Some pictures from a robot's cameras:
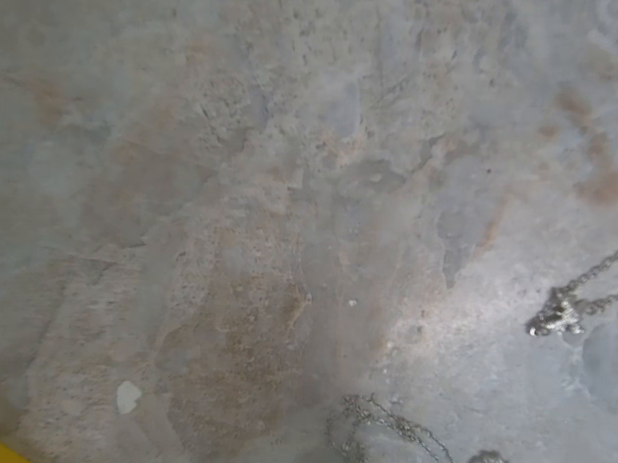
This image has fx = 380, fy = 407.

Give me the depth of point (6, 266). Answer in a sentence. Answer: The camera's distance to point (6, 266) comes out to 3.9in.
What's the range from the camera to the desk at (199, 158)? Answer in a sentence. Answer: The photo places the desk at (199, 158) at a depth of 3.8in.
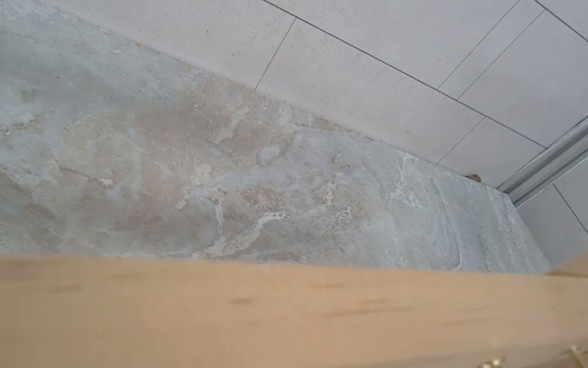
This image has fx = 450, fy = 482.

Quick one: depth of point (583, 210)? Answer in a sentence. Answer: The z-distance from the camera to point (583, 210) is 25.5in.
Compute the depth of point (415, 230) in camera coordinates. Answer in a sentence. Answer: The camera sees point (415, 230) at a depth of 17.5in.
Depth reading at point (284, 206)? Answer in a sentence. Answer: The depth of point (284, 206) is 14.0in.
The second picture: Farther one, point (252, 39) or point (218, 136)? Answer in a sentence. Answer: Out of point (252, 39) and point (218, 136), the one further from the camera is point (252, 39).
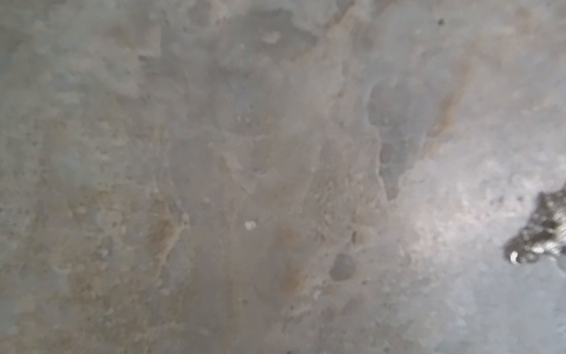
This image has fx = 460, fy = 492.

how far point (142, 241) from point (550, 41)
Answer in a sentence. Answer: A straight line from point (142, 241) to point (550, 41) would be 3.1in long.
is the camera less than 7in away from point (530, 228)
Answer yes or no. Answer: yes
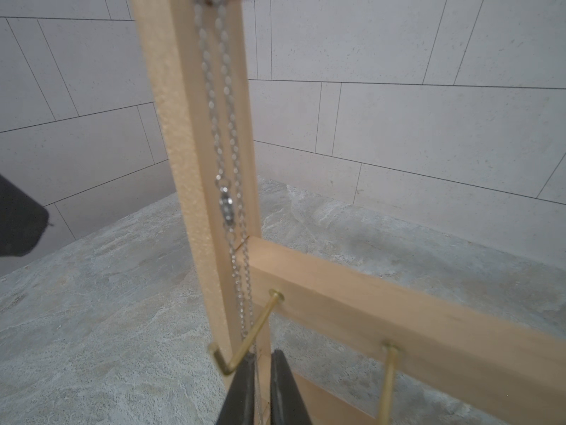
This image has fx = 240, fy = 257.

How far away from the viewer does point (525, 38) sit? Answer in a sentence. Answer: The distance from the camera to point (525, 38) is 12.1in.
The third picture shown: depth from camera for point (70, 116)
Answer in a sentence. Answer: Relative to the camera, point (70, 116) sits at a depth of 3.1in.
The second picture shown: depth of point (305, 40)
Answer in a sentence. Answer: Seen from the camera, point (305, 40) lies at a depth of 19.0in.
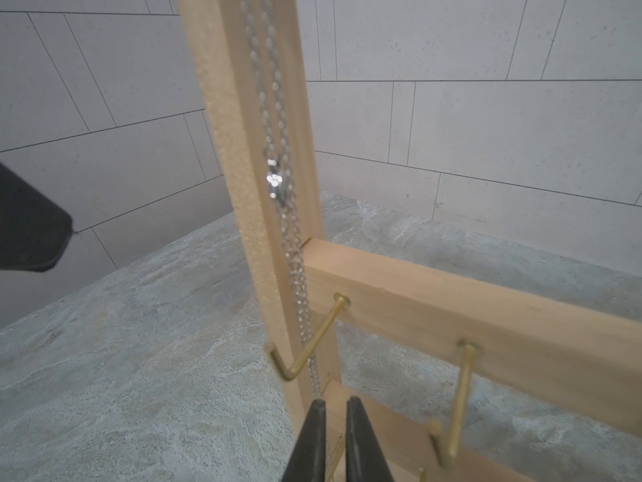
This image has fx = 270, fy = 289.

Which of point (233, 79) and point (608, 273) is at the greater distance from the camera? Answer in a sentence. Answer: Of point (233, 79) and point (608, 273), the one sitting further away is point (608, 273).
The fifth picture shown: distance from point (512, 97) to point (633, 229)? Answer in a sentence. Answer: Measured point to point, point (512, 97) and point (633, 229) are 8.2in apart.
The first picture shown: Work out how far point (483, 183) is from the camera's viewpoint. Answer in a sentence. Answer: The camera depth at point (483, 183) is 3.8in.
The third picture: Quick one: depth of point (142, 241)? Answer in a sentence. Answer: Along the camera's viewing axis, point (142, 241) is 3.3in out.
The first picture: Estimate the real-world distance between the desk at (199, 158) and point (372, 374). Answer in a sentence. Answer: Measured in 3D, the distance from the desk at (199, 158) to point (372, 374) is 2.7in.
